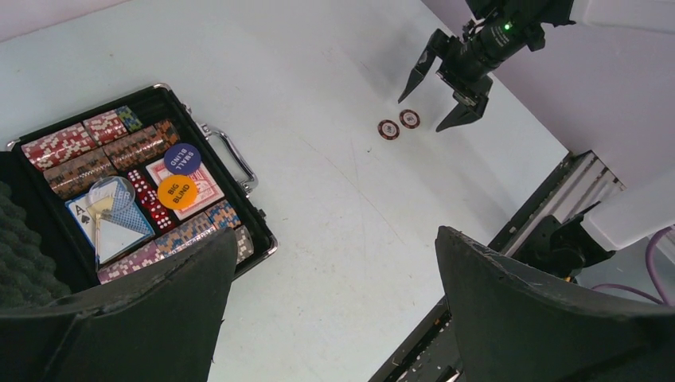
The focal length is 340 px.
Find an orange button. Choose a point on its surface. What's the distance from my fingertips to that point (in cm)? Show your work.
Where the fingertips would meet: at (335, 233), depth: about 14.9 cm
Orange button: at (177, 190), depth: about 45.3 cm
Ahead = object depth - fingertip depth = 45.3 - 14.9 = 30.4 cm
Right of the fingertips: about -21.4 cm
Down from the fingertips: about -2.0 cm
Total distance = sqrt(ahead^2 + right^2 + down^2) = sqrt(30.4^2 + (-21.4)^2 + (-2.0)^2) = 37.2 cm
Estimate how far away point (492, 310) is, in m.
0.094
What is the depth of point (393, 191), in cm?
56.7
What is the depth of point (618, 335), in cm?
5.2
